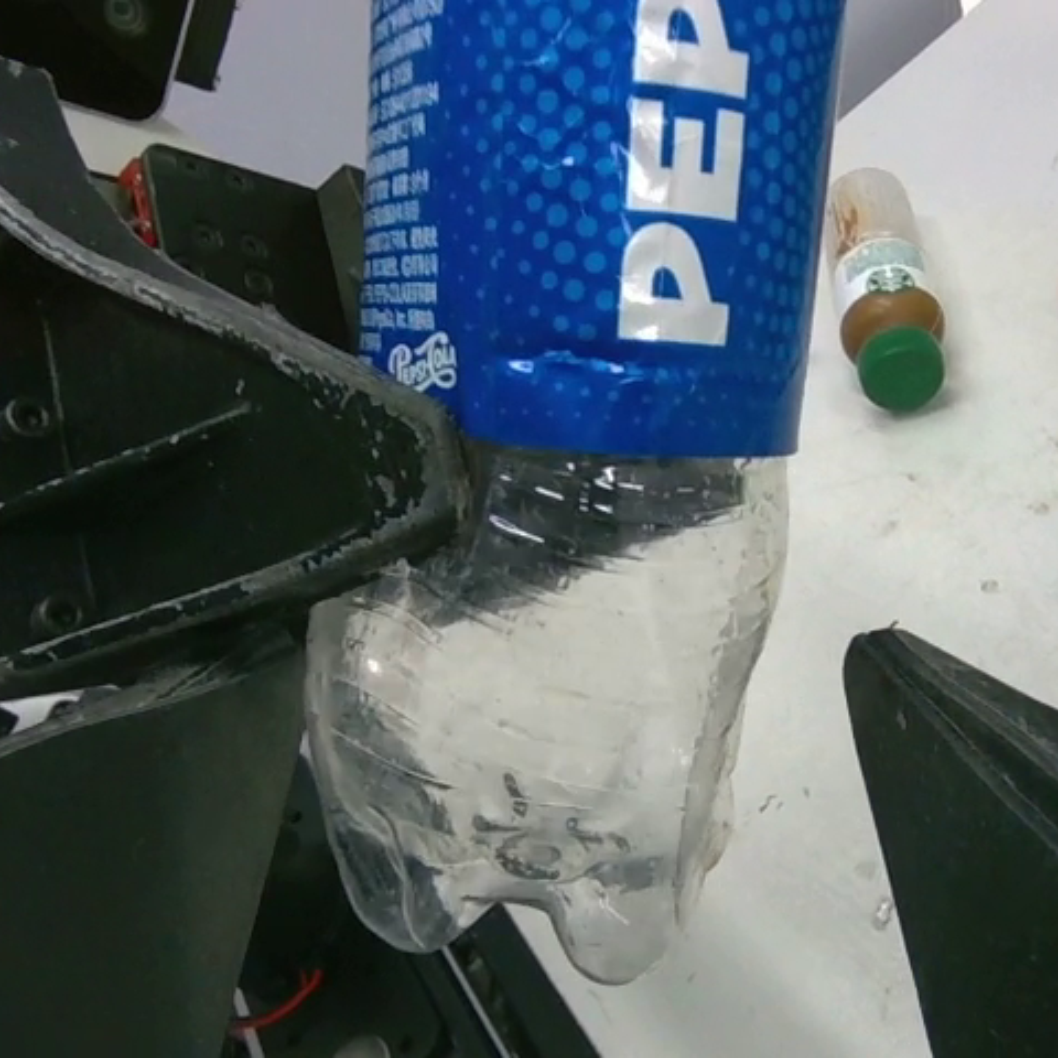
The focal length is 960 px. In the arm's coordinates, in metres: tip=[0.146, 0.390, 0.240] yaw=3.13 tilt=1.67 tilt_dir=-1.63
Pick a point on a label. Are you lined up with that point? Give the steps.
Label: at (598, 131)
Where the gripper would land if it went straight down: (575, 644)
Error right in the image ~ 0.038 m
Error up in the image ~ -0.004 m
Image right, in the arm's axes = (cos(yaw), sin(yaw)) = (cos(3.13), sin(3.13)) = (-1.000, 0.012)
Image up, in the arm's axes = (-sin(yaw), cos(yaw)) = (-0.012, -1.000)
Move = error right * image right + error up * image up = 0.038 * (-1.000, 0.012) + (-0.004) * (-0.012, -1.000) = (-0.038, 0.004) m
New position = tip + move = (0.146, 0.390) + (-0.038, 0.004) = (0.108, 0.394) m
Length of the move = sqrt((-0.038)**2 + 0.004**2) = 0.038 m
Lined up (within 0.02 m)? 0.038 >= 0.02, so no
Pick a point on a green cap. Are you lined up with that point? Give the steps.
Green cap: at (902, 362)
Where the gripper would land if it went straight down: (575, 644)
Error right in the image ~ 0.076 m
Error up in the image ~ 0.293 m
Image right, in the arm's axes = (cos(yaw), sin(yaw)) = (cos(3.13), sin(3.13)) = (-1.000, 0.012)
Image up, in the arm's axes = (-sin(yaw), cos(yaw)) = (-0.012, -1.000)
Move = error right * image right + error up * image up = 0.076 * (-1.000, 0.012) + 0.293 * (-0.012, -1.000) = (-0.080, -0.292) m
New position = tip + move = (0.146, 0.390) + (-0.080, -0.292) = (0.066, 0.098) m
Length of the move = sqrt((-0.080)**2 + (-0.292)**2) = 0.303 m
Lined up (within 0.02 m)? 0.303 >= 0.02, so no
